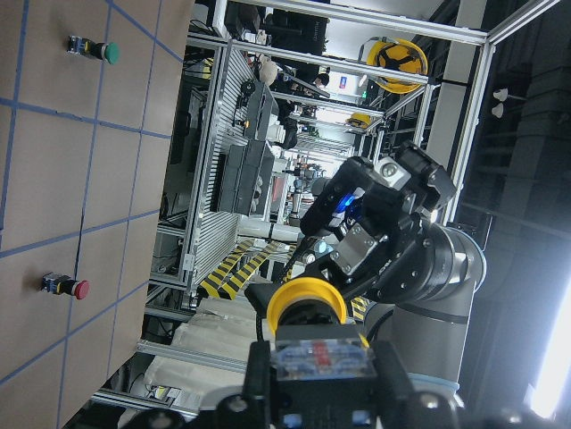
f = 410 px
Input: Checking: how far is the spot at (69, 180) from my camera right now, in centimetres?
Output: 82.5 cm.
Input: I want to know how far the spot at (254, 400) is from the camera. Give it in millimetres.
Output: Depth: 110 mm.
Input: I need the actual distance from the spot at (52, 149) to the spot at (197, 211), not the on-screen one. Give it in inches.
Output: I'd say 46.4 in.
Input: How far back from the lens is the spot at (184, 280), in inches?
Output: I'd say 79.5 in.
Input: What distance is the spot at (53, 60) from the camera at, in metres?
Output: I'd estimate 0.705 m.
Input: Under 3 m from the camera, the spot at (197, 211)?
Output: Yep
